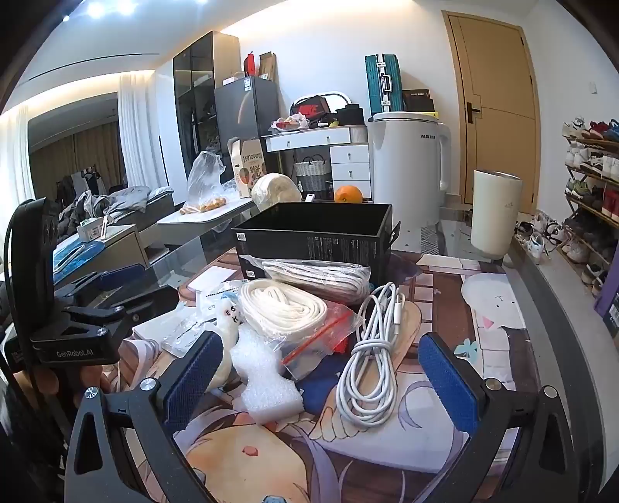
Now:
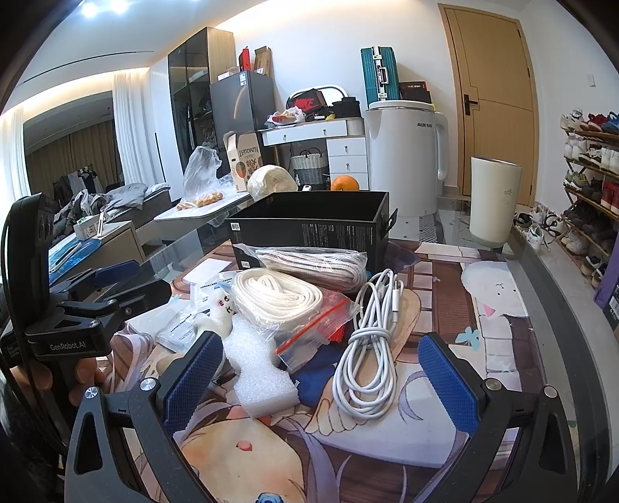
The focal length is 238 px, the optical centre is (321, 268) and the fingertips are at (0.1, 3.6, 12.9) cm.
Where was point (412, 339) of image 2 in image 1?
[412, 350]
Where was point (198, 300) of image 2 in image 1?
[204, 308]
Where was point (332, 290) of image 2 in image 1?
[336, 302]
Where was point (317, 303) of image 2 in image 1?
[322, 315]
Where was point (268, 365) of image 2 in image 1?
[274, 374]
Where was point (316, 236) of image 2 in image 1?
[321, 249]
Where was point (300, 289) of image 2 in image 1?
[305, 301]
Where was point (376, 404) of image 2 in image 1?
[377, 412]
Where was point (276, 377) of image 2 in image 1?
[282, 385]
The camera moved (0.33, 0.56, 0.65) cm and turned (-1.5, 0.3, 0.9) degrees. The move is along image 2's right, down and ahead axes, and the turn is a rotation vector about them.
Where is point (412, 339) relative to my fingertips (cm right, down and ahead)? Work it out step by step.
In image 1: (412, 350)
Lens distortion: small
Corrected for the turn = (412, 350) rotated by (1.5, -0.3, -0.9) degrees = (411, 342)
Parallax in y = 342 - 339 = 3 px, too small to triangulate
Depth by eye ≈ 17.9 cm
Right of the camera ≈ 7.5 cm
Down from the camera ≈ 5.8 cm
From the fingertips = (right, down, depth) - fingertips = (7.5, 5.8, 17.9) - (0.1, 3.6, 12.9) = (7.4, 2.2, 5.0) cm
Would closing now pinch that exact spot? no
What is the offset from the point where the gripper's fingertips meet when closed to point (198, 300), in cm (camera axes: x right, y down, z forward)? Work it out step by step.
In image 1: (204, 308)
Lens distortion: too large to triangulate
Depth by eye ≈ 23.1 cm
Right of the camera ≈ -13.3 cm
Down from the camera ≈ 3.4 cm
From the fingertips = (right, down, depth) - fingertips = (-13.3, 3.4, 23.1) - (0.1, 3.6, 12.9) = (-13.4, -0.2, 10.2) cm
Would closing now pinch that exact spot? no
